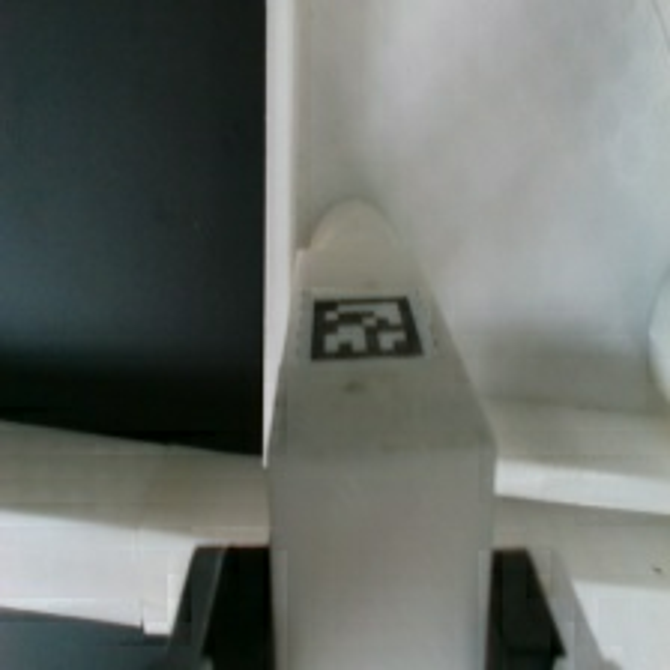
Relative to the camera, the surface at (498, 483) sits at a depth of 6 inches.
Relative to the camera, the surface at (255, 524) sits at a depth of 6 inches.
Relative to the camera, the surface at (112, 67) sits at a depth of 6 inches.
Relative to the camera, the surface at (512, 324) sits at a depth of 6 inches.
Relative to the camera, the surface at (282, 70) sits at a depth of 5 inches.
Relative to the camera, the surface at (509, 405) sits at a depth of 6 inches.
